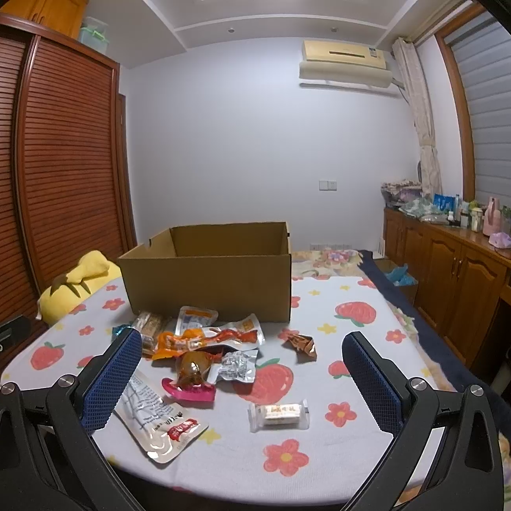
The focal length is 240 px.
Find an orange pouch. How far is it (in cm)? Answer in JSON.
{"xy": [180, 342], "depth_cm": 32.8}
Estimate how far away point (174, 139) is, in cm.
206.8
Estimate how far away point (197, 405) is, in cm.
24.5
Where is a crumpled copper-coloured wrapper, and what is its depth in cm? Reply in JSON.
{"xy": [302, 342], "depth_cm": 31.4}
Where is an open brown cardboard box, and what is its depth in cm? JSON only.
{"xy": [209, 283], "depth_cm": 38.4}
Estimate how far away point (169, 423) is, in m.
0.212
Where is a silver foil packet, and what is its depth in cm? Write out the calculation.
Pixel: (237, 366)
Edges: (211, 366), (255, 366)
Size in pixels = 255 − 211 = 44 px
True size ≈ 5.6 cm
Distance from the camera = focal length × true size / size in pixels = 240 × 5.6 / 44 = 30.5 cm
